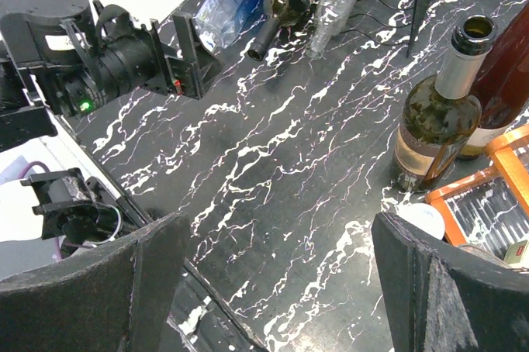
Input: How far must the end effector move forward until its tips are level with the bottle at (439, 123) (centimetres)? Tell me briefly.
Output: Along the tool axis, the bottle at (439, 123) sits beyond the tool tip by 15.7 centimetres.
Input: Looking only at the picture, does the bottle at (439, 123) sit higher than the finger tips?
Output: Yes.
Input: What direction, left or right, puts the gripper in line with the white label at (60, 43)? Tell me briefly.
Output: To center on the white label at (60, 43), the arm must translate left.
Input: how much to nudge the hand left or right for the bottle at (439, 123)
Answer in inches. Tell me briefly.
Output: The side-to-side move that centers the gripper on the bottle at (439, 123) is 5.6 inches right.
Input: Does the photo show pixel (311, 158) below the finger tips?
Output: No.
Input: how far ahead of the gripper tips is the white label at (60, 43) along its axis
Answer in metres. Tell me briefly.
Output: The approach depth from the fingertips to the white label at (60, 43) is about 0.195 metres.
